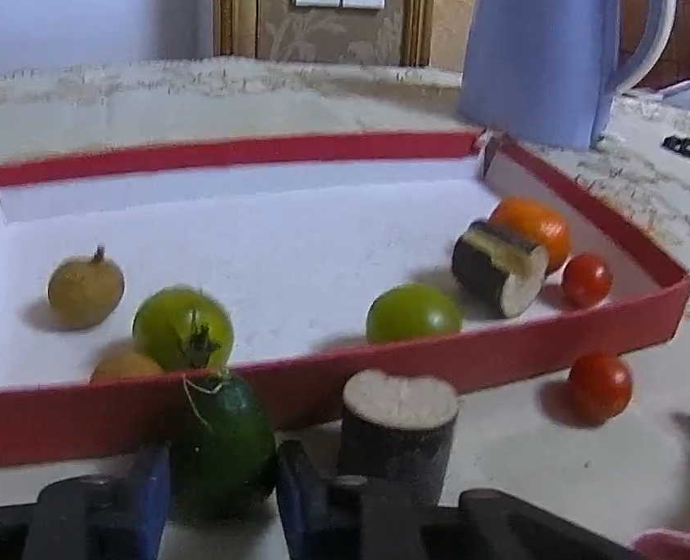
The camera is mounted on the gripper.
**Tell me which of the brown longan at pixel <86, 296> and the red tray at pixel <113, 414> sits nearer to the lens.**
the red tray

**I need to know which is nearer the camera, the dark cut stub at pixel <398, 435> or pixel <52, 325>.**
the dark cut stub at pixel <398, 435>

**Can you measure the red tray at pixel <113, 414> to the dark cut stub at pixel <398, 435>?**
7.9cm

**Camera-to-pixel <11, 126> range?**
43.2cm

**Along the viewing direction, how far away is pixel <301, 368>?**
17.2cm

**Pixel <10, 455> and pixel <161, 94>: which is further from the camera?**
pixel <161, 94>

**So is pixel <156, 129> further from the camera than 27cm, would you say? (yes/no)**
yes

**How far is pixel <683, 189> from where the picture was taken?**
48.1cm

